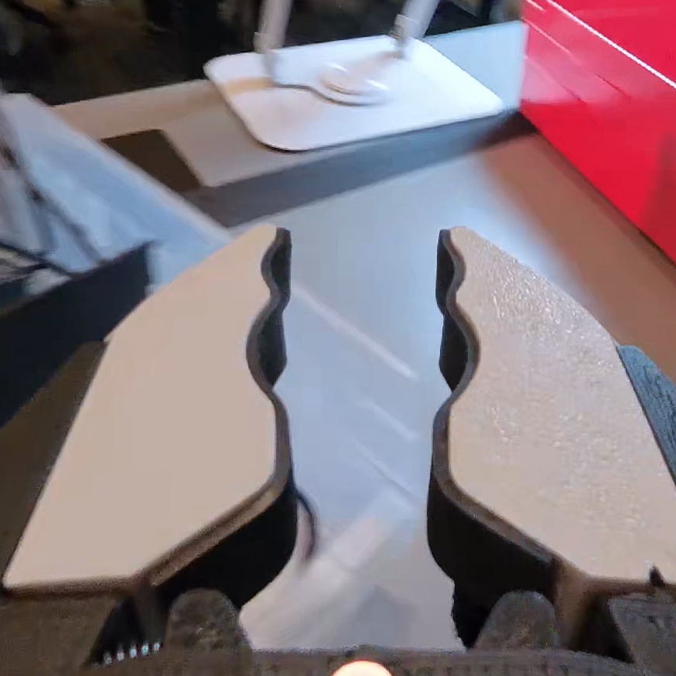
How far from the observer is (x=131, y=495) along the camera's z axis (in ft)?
0.243

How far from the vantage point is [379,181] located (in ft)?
1.459

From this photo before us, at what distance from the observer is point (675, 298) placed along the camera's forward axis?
378mm

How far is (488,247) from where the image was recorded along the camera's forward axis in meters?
0.116

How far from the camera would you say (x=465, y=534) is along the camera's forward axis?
0.073m

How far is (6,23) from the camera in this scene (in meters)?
1.962

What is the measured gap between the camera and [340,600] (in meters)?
0.253
